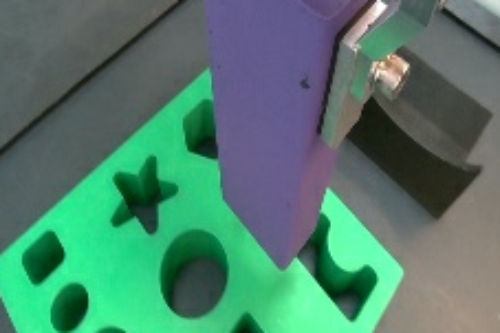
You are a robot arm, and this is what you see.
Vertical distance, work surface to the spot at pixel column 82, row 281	5.0 cm
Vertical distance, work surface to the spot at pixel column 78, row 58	1.9 cm
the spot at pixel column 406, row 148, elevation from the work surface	4.2 cm
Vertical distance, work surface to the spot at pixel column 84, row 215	5.0 cm
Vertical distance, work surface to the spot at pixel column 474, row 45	0.0 cm
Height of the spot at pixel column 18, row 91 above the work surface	2.7 cm
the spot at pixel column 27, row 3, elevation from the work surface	6.5 cm
